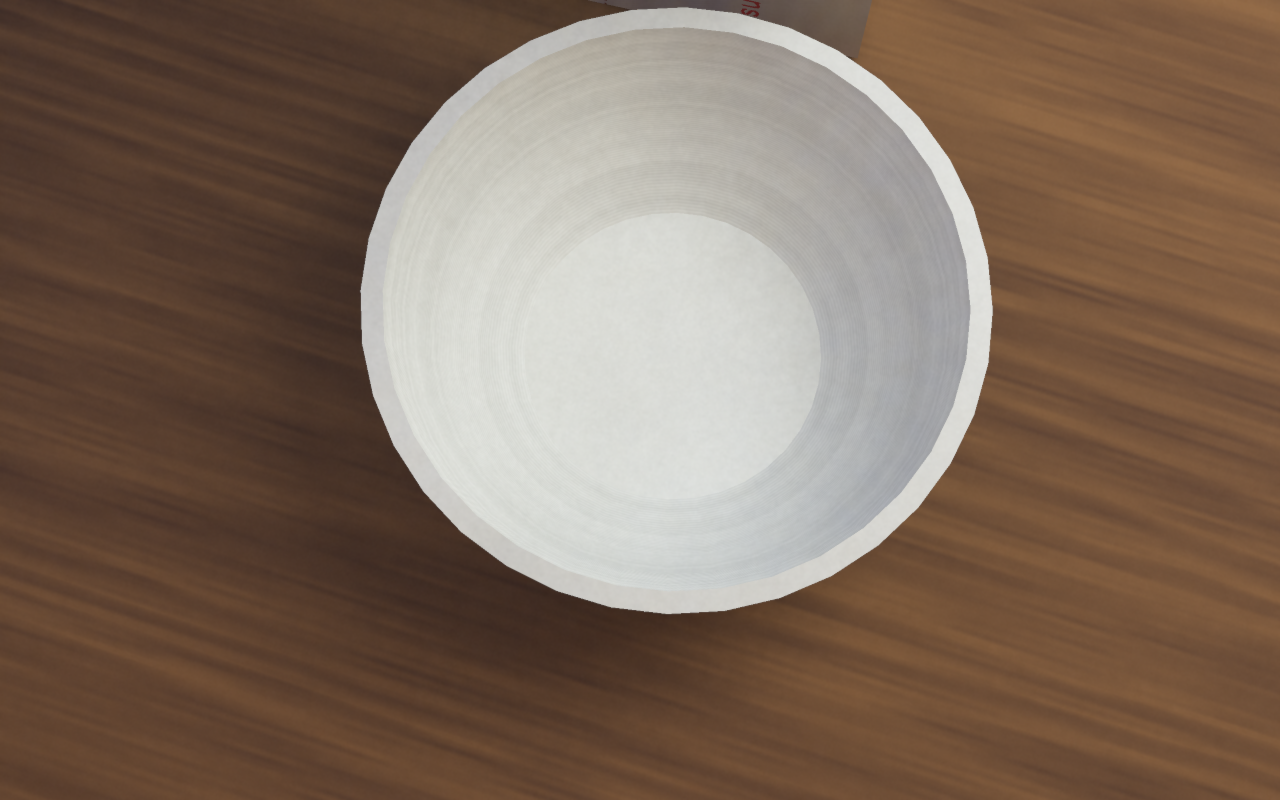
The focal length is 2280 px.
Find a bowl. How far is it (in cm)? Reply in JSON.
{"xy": [676, 310], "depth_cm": 33.9}
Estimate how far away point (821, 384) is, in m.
0.34
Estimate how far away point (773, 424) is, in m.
0.34
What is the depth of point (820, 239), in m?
0.34
